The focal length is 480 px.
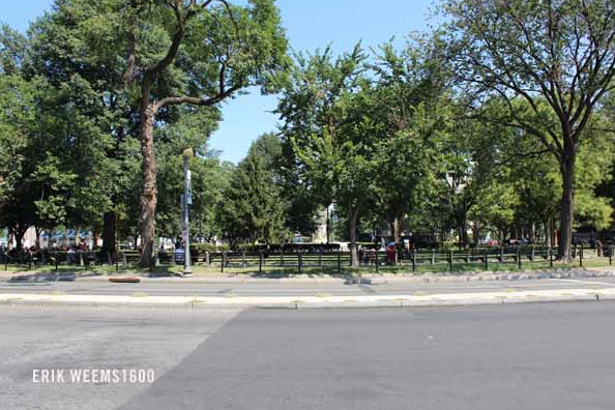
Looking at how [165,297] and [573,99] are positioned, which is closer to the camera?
[165,297]

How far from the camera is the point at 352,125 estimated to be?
84.3ft

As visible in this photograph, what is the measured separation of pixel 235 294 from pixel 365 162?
10201 mm

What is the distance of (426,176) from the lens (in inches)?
934

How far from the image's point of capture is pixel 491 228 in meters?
74.9

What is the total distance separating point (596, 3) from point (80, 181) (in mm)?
29150

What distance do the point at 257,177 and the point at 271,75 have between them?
96.6 feet

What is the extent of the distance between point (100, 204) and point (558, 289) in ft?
85.0

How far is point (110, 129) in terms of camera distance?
34072 millimetres

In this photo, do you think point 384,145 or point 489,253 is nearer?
point 384,145

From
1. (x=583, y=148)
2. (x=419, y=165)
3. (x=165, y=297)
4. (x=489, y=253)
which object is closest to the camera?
(x=165, y=297)

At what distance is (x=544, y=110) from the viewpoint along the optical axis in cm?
3015

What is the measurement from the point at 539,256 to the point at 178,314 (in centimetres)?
2803

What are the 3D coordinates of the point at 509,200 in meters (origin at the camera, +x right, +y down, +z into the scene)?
(18.05, -0.41, 42.99)

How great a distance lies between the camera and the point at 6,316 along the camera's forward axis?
10.5 meters

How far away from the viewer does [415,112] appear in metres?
25.1

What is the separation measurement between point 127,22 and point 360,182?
13.2 m

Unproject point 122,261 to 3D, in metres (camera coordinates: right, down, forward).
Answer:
(-11.25, 3.44, 29.63)

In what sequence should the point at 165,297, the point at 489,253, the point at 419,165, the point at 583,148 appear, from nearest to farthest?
the point at 165,297 → the point at 419,165 → the point at 489,253 → the point at 583,148

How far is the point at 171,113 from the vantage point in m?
36.5

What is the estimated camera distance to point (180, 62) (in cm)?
3632

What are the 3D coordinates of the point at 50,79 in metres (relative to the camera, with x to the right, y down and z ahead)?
(-18.00, -8.80, 34.07)

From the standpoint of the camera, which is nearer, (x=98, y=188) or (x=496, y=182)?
(x=98, y=188)
